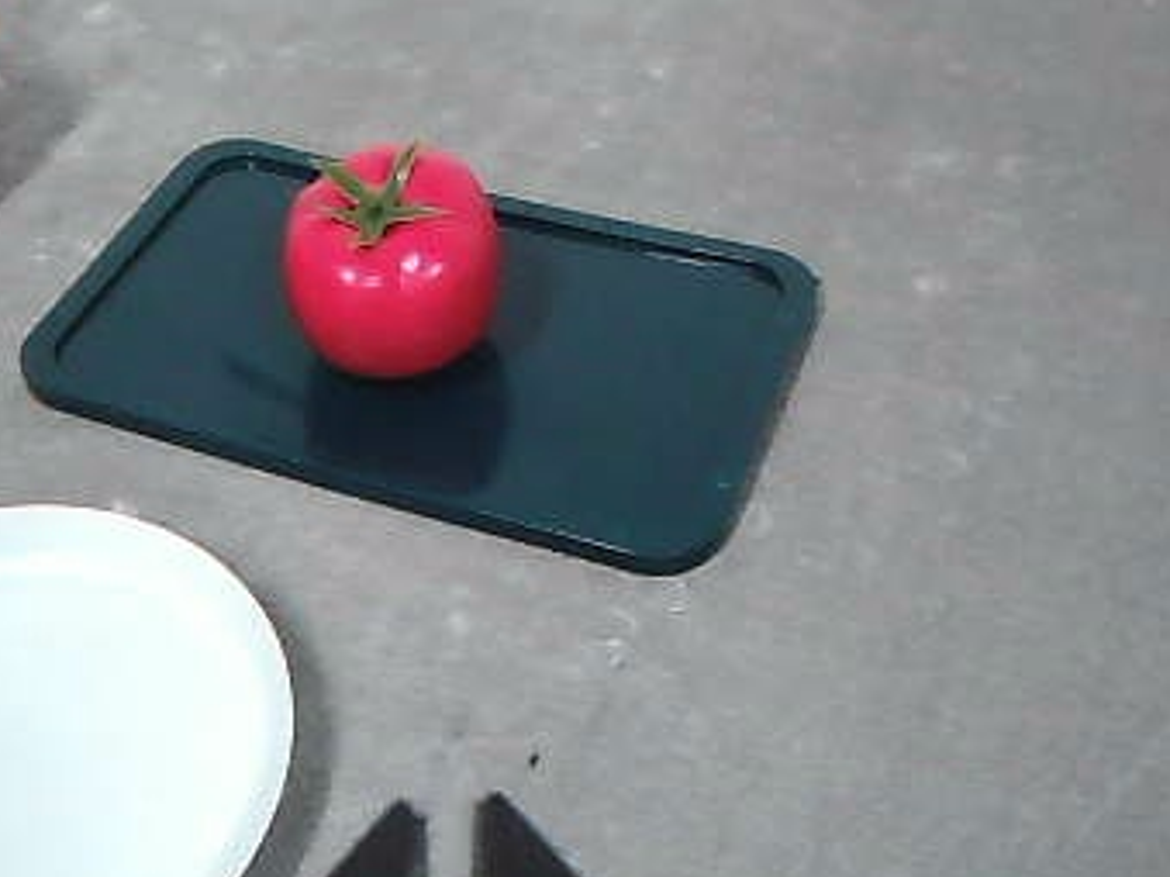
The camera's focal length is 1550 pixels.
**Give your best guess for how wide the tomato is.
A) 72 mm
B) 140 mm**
A) 72 mm

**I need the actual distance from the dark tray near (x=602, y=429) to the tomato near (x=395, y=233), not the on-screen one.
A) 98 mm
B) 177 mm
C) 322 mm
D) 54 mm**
A) 98 mm

